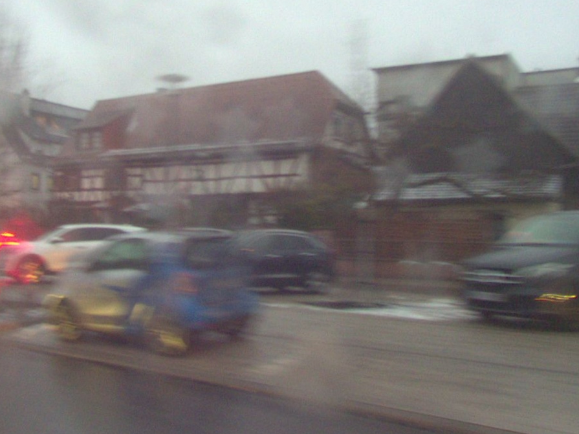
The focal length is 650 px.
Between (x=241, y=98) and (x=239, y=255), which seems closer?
(x=239, y=255)

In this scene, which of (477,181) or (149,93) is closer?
(477,181)

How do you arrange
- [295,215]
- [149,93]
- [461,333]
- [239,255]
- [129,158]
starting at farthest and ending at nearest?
1. [149,93]
2. [129,158]
3. [295,215]
4. [461,333]
5. [239,255]

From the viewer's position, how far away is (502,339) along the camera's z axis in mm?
9978

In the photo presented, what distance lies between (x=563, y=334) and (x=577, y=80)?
32973 millimetres

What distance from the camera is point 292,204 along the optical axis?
26764 mm

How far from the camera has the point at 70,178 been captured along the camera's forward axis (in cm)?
4024

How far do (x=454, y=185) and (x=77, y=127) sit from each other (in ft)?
80.2

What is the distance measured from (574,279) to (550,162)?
50.1 feet

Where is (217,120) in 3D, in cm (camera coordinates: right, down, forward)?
(-425, -540, 3708)

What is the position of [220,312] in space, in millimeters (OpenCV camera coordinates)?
(-883, 1161, 8083)

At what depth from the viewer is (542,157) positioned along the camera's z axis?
28405mm

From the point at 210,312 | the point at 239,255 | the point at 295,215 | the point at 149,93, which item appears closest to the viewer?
the point at 210,312

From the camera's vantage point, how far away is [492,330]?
9.97 metres

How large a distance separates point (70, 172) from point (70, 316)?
33.9m

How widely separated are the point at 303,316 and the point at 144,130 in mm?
30997

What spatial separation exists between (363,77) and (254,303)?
6134mm

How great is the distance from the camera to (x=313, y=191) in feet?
91.4

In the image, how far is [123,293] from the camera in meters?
8.13

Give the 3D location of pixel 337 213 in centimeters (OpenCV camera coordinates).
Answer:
(170, -13, 2448)

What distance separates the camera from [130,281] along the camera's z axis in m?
8.10

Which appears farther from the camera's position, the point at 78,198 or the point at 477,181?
the point at 78,198

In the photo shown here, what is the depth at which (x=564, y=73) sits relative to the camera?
142 feet
